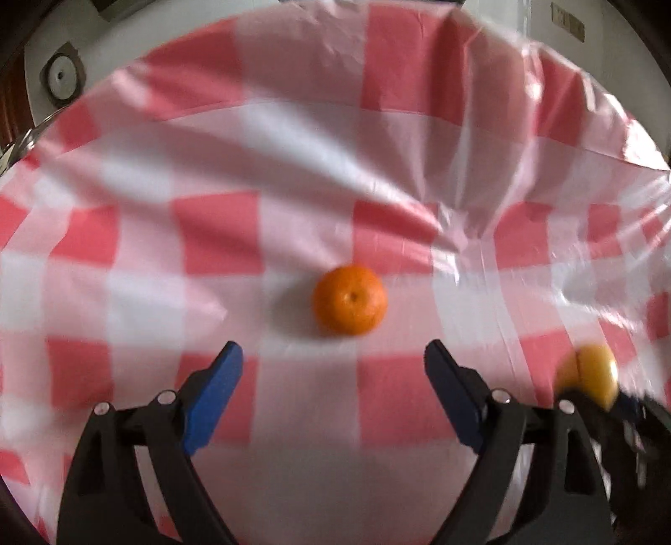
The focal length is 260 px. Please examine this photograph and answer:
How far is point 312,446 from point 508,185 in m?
0.189

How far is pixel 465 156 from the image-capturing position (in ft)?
0.389

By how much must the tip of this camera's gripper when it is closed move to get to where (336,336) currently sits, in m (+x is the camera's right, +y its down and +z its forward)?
(0.001, 0.002, 0.026)

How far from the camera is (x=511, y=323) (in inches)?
6.04

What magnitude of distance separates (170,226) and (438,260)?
185 millimetres

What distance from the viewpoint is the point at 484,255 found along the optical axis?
17.4 cm

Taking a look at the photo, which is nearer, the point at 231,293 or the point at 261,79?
the point at 261,79

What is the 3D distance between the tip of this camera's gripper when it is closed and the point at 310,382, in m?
0.030

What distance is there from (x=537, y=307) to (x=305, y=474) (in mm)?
200

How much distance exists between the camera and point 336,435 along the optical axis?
0.117 metres

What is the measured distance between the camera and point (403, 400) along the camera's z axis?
12.8cm

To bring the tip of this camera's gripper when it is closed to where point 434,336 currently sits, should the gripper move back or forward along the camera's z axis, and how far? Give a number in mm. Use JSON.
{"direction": "forward", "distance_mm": 22}

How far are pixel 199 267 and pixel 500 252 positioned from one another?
0.221 metres

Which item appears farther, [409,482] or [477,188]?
[477,188]

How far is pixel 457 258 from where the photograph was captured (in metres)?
0.176

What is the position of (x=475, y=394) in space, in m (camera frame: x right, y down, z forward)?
(0.047, 0.039, 0.070)

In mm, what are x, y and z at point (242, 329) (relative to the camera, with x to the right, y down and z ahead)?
(-60, 35, 160)

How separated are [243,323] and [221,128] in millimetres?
120

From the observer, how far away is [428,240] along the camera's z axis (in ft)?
0.542

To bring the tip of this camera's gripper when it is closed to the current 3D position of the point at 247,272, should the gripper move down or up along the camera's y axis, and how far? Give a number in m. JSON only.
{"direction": "up", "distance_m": 0.037}

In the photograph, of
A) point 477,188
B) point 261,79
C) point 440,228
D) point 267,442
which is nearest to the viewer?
point 261,79

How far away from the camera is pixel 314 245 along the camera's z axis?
15.8 centimetres

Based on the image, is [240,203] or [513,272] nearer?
[240,203]

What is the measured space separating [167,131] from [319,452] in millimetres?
191

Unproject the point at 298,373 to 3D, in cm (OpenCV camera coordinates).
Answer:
(-2.1, 5.6, 14.2)

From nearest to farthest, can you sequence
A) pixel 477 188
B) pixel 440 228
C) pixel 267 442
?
pixel 267 442
pixel 477 188
pixel 440 228

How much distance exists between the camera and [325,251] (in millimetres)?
160
